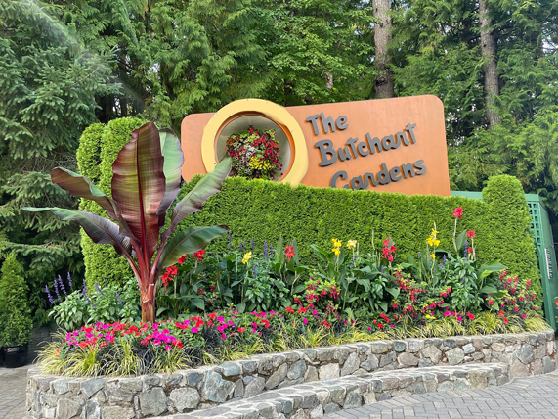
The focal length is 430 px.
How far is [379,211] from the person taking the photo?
23.2 ft

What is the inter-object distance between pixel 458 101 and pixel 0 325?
45.1 ft

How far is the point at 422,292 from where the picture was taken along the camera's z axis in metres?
6.22

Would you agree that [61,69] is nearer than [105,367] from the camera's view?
No

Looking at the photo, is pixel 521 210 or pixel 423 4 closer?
pixel 521 210

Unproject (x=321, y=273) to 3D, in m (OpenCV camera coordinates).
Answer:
(0.59, 0.90, 6.02)

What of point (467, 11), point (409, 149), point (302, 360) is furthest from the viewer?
point (467, 11)

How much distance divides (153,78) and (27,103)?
10.9ft

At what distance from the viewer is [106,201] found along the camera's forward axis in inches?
172

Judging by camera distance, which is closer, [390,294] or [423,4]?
[390,294]

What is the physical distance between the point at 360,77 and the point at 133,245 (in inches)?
539

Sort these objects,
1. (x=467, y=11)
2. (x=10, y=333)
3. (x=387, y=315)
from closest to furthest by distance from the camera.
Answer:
(x=387, y=315) < (x=10, y=333) < (x=467, y=11)

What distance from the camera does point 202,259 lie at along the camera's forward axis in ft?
18.4

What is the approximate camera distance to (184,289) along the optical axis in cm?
516

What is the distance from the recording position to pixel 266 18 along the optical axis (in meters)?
13.6

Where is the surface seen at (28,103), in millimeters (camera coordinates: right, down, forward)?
(-4693, -1990, 8068)

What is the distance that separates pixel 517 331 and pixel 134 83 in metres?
9.95

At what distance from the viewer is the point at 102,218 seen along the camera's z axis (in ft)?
15.2

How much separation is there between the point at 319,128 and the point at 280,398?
5.70 m

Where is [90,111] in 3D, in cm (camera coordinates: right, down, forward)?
(-365, -190, 831)

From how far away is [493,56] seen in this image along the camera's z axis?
13342mm

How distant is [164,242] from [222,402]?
5.74 feet

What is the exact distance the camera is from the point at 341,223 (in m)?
6.77
